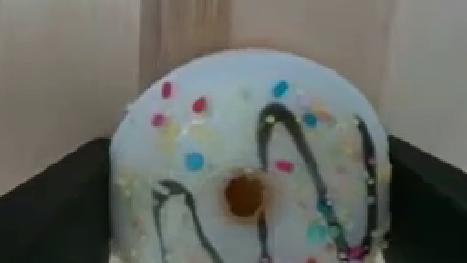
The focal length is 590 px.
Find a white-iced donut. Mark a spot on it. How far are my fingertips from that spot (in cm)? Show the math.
Where the fingertips would meet: pixel (248, 168), depth ≈ 11.0 cm
White-iced donut: pixel (252, 174), depth ≈ 9.2 cm
Ahead = object depth − fingertip depth = 9.2 − 11.0 = -1.8 cm
Right of the fingertips ≈ -0.1 cm
Down from the fingertips ≈ -0.2 cm
Total distance = √(ahead² + right² + down²) = √((-1.8)² + (-0.1)² + (-0.2)²) = 1.8 cm
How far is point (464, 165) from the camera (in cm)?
10.9
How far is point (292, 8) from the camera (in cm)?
10.1
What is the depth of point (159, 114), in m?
0.095
